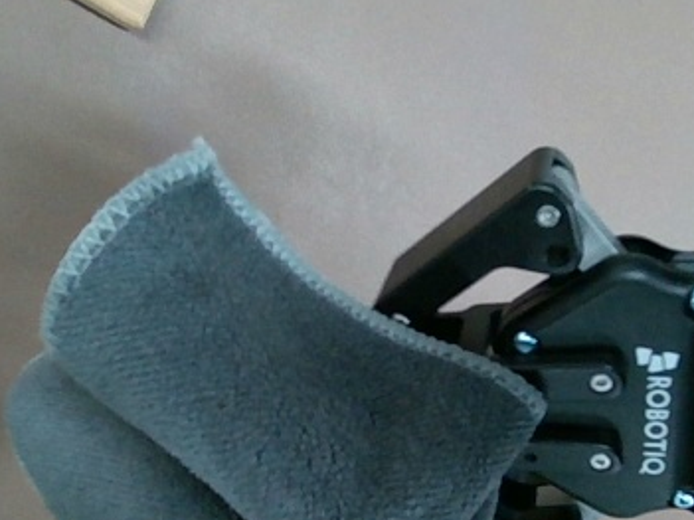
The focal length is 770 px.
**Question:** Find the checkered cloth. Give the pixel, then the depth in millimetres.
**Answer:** I can't tell, because I don't see any checkered cloth.

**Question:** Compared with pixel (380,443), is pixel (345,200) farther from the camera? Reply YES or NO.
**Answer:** YES

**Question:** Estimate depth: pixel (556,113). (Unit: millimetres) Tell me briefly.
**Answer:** Close to 528 mm.

